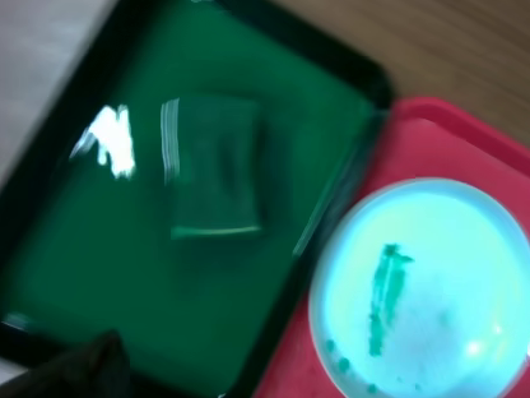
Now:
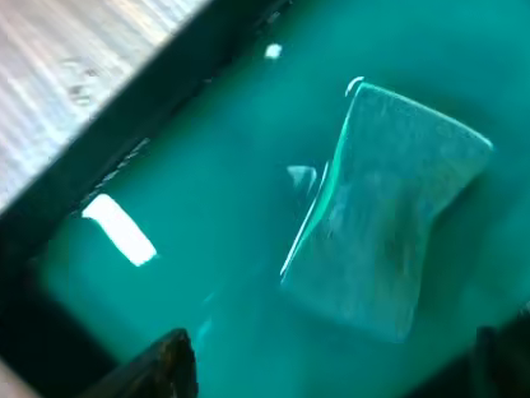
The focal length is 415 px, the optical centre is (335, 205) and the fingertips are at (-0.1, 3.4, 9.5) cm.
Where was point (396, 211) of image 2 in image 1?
[219, 154]
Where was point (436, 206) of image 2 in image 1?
[241, 145]
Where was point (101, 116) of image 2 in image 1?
[8, 183]
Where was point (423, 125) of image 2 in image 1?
[212, 105]
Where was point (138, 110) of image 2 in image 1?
[33, 175]
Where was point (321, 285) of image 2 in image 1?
[196, 216]
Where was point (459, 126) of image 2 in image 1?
[231, 98]
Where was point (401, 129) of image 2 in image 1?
[201, 113]
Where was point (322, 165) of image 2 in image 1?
[169, 160]
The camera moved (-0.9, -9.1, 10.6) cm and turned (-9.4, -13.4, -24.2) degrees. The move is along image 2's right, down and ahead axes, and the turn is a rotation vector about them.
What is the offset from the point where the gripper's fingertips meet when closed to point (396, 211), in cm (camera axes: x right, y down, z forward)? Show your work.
Match in image 1: (219, 154)
Lens distortion: small
With the camera's turn undone = (219, 154) rotated by (9.4, 13.4, 24.2) degrees = (359, 63)
Parallax in y = 63 - 211 = -148 px
Pixels from centre = 63 - 205 = -142 px
Depth = (focal length × move down - pixels from centre × move ahead) / parallax = (415 × (-9.1) - (-142) × 10.6) / (-148) = (-3776.5 - (-1505.2)) / (-148) = -2271.3 / (-148) = 15.3 cm
Right of the camera = (x - centre x) × depth / focal length = (396 - 335) × 15.3 / 415 = 2.2 cm
Down from the camera = (y - centre y) × depth / focal length = (211 - 205) × 15.3 / 415 = 0.2 cm
Offset = (right, down, depth) - fingertips = (2.2, 0.2, 15.3) - (-0.1, 3.4, 9.5) = (2.3, -3.2, 5.8) cm
Between the fingers? no
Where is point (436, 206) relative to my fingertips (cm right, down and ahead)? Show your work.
Match in image 1: (241, 145)
Lens distortion: small
With the camera's turn undone = (241, 145) rotated by (9.4, 13.4, 24.2) degrees = (383, 62)
Parallax in y = 62 - 206 = -144 px
Pixels from centre = 62 - 205 = -143 px
Depth = (focal length × move down - pixels from centre × move ahead) / parallax = (415 × (-9.1) - (-143) × 10.6) / (-144) = (-3776.5 - (-1515.8)) / (-144) = -2260.7 / (-144) = 15.7 cm
Right of the camera = (x - centre x) × depth / focal length = (436 - 335) × 15.7 / 415 = 3.8 cm
Down from the camera = (y - centre y) × depth / focal length = (206 - 205) × 15.7 / 415 = 0.0 cm
Offset = (right, down, depth) - fingertips = (3.8, 0.0, 15.7) - (-0.1, 3.4, 9.5) = (3.9, -3.4, 6.2) cm
Between the fingers? no
